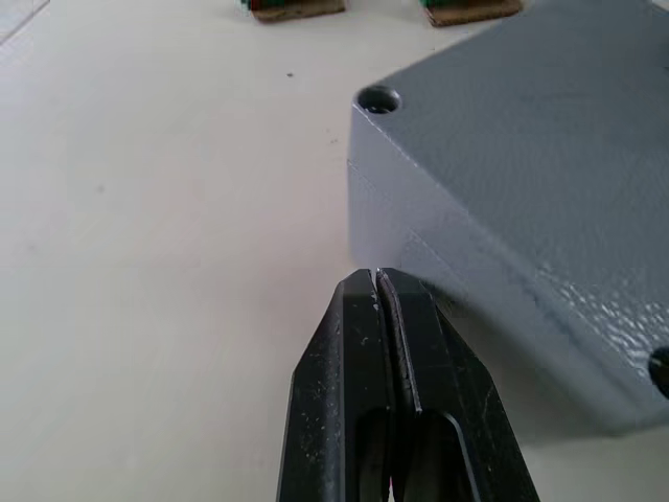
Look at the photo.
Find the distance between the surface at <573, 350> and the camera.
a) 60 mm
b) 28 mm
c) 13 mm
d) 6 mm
a) 60 mm
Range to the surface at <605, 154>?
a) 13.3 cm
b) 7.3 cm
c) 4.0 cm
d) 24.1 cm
b) 7.3 cm
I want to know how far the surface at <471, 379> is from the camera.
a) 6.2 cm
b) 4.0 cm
a) 6.2 cm
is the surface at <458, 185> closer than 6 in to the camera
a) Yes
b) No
a) Yes
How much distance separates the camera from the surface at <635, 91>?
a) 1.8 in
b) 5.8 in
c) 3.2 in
c) 3.2 in
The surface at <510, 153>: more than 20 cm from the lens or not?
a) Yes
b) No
b) No
